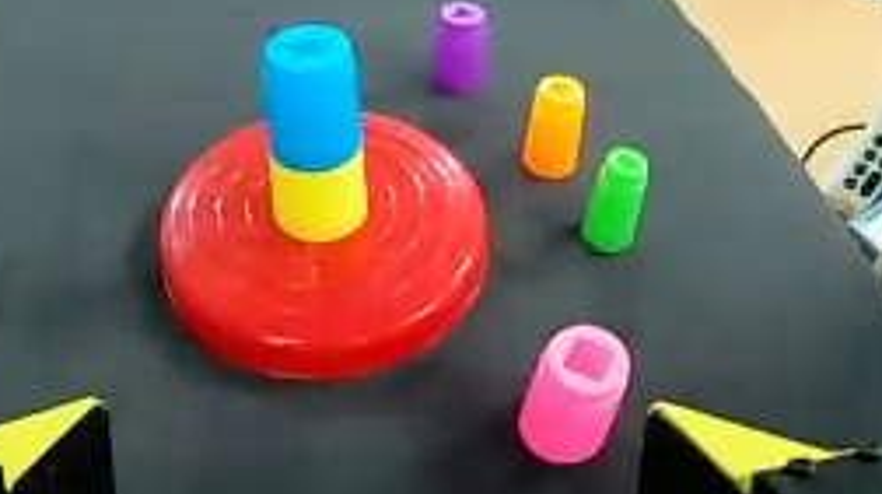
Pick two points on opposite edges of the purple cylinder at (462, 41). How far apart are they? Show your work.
Real size ≈ 6.0 cm
Opposite edges: (462, 1), (462, 92)
Apparent size = 92 − 1 = 91 px
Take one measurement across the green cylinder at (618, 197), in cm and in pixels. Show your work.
Real size ≈ 5.4 cm
Opposite edges: (605, 249), (630, 150)
Apparent size = √((630 − 605)² + (249 − 150)²) = 102 px
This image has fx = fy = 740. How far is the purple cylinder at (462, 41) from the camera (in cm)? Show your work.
Depth = focal length × real size ÷ apparent size = 740 × 6.0 ÷ 91 = 48.8 cm
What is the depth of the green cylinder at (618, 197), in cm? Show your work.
Depth = focal length × real size ÷ apparent size = 740 × 5.4 ÷ 102 = 39.2 cm
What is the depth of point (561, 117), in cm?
40.3
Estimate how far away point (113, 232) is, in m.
0.397
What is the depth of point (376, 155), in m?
0.409
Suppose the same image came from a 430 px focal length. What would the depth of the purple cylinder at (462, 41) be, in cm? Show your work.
Depth = focal length × real size ÷ apparent size = 430 × 6.0 ÷ 91 = 28.4 cm
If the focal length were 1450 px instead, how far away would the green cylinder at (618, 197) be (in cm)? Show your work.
Depth = focal length × real size ÷ apparent size = 1450 × 5.4 ÷ 102 = 76.8 cm
